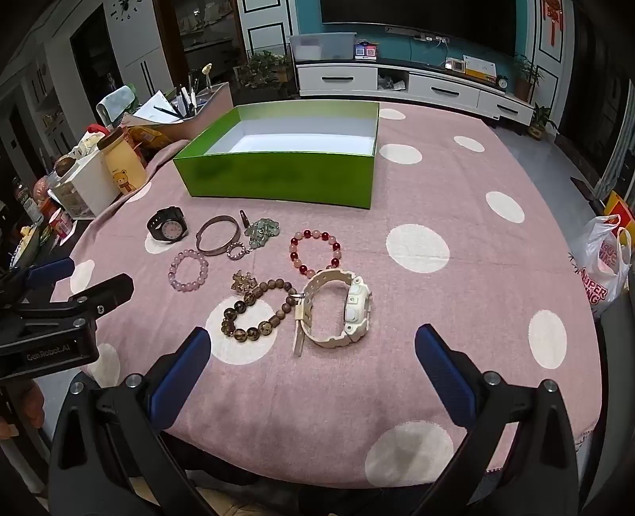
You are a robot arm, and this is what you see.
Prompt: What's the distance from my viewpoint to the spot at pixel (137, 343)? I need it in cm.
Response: 20.2 cm, roughly.

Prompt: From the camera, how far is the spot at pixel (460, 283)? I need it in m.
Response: Somewhere near 0.215 m.

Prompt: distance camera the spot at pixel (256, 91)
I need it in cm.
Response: It's roughly 146.7 cm from the lens.

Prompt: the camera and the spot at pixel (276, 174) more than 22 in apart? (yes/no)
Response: No

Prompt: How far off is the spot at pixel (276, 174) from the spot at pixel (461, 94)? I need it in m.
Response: My estimate is 1.944 m.

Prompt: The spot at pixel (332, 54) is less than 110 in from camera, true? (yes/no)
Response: Yes

